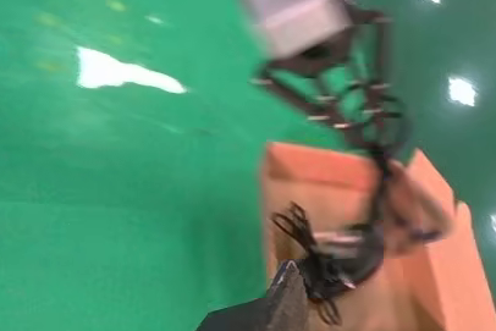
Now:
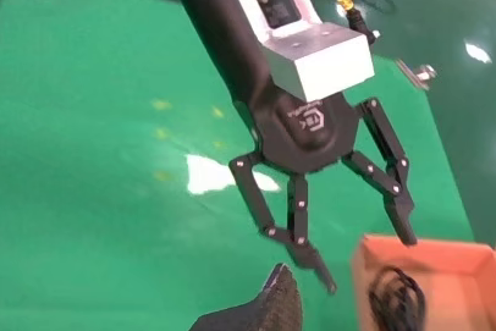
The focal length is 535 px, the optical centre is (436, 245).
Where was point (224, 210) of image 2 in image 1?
[118, 107]
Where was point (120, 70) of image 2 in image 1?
out of view
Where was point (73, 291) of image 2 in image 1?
out of view
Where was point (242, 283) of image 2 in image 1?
[140, 188]
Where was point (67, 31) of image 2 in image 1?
out of view
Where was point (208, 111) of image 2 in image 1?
[104, 2]
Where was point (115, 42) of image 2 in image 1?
out of view
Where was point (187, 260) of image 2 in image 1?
[77, 160]
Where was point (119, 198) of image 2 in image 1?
out of view
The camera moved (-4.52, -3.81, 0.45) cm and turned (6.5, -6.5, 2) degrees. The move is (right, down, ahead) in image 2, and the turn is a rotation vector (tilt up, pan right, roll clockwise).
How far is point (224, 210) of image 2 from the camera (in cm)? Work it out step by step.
In image 1: (118, 107)
Lens distortion: small
With the camera's turn undone = (118, 107) rotated by (-6.5, 6.5, -2) degrees = (198, 185)
Parallax in x = 198 − 224 = -26 px
Pixels from centre = 198 − 436 = -238 px
Depth = (focal length × move right − pixels from centre × move ahead) / parallax = (535 × (-4.52) − (-238) × 0.45) / (-26) = (-2418.2 − (-107.1)) / (-26) = -2311.1 / (-26) = 88.9 cm
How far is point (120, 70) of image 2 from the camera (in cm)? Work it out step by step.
In image 1: out of view, so can't triangulate
Depth ≈ 97.9 cm
